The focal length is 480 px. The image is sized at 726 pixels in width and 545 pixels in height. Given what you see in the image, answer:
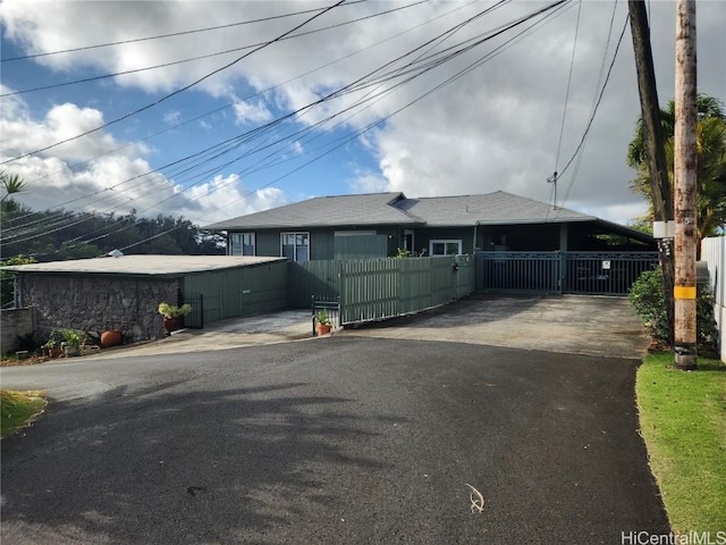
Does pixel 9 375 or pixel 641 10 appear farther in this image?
pixel 9 375

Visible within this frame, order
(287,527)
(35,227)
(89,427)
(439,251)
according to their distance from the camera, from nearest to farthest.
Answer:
1. (287,527)
2. (89,427)
3. (439,251)
4. (35,227)

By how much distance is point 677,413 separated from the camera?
5.59 metres

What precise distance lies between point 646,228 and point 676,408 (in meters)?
33.5

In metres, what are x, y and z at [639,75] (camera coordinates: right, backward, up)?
(5.03, -8.84, 3.59)

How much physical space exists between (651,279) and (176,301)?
13945 millimetres

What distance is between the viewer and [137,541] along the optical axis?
3260 millimetres

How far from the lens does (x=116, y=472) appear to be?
4.27 m

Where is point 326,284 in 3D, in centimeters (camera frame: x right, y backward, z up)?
(-152, -2000, -49)

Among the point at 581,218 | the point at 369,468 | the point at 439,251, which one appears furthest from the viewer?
the point at 439,251

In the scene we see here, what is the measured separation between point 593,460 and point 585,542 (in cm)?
146

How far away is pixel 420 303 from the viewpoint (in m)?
16.2

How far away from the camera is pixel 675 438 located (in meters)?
4.88

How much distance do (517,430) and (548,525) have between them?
6.10 feet

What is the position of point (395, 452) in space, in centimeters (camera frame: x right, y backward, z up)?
(31, -466, -173)

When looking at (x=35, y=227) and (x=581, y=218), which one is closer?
(x=581, y=218)

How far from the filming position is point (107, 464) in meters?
4.44

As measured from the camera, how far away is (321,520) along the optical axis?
350 centimetres

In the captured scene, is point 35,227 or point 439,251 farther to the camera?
point 35,227

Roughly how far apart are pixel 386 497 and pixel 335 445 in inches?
42.4

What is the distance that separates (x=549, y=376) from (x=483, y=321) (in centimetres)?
618

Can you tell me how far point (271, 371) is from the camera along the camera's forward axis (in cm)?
802

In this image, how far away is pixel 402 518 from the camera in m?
3.53
